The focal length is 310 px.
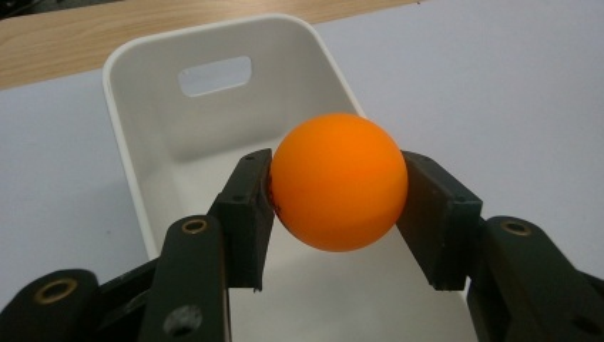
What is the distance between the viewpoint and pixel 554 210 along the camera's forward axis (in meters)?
0.243

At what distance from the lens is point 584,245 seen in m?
0.234

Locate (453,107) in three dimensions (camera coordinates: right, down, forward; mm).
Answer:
(136, -57, 276)

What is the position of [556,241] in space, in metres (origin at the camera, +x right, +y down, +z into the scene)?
(0.193, 0.053, 0.233)

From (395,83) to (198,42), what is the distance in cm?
18.9

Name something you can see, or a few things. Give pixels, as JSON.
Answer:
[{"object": "orange ball", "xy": [338, 180]}, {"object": "bin", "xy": [143, 143]}]

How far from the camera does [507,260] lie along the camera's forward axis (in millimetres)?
60

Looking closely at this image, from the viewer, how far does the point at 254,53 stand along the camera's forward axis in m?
0.169

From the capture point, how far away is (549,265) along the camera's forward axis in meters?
0.058

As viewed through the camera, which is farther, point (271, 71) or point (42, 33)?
point (42, 33)

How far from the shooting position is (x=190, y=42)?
5.83 inches

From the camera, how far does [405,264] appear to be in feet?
0.456

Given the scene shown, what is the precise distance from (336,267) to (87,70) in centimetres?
26.5

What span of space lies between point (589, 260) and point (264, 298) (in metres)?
0.241

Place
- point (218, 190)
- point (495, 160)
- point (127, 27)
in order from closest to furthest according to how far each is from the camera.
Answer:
point (218, 190) < point (495, 160) < point (127, 27)

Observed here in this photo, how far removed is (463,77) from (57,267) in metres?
0.356

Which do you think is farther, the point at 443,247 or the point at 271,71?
the point at 271,71

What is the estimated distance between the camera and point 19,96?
0.778 ft
